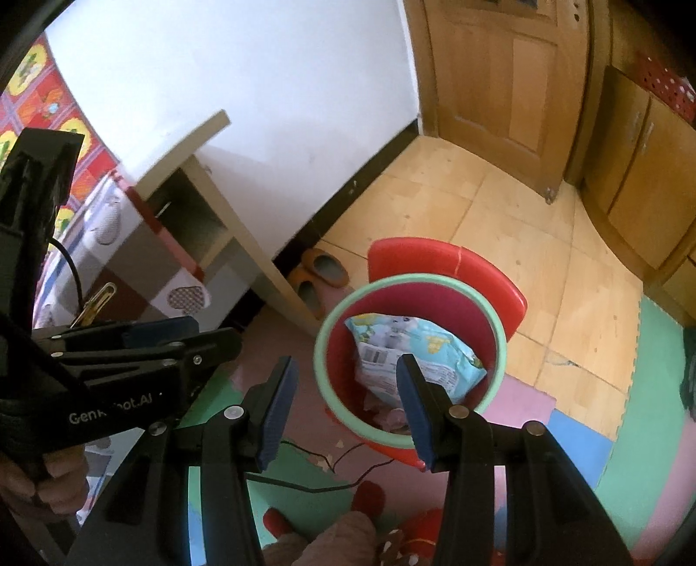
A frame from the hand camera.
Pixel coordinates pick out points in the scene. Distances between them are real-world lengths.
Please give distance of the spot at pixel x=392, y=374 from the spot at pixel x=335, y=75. ~999 millimeters
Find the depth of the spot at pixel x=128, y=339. ~121 millimeters
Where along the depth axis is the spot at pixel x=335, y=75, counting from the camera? ~752 millimeters
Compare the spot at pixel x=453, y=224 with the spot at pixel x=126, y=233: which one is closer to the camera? the spot at pixel x=126, y=233
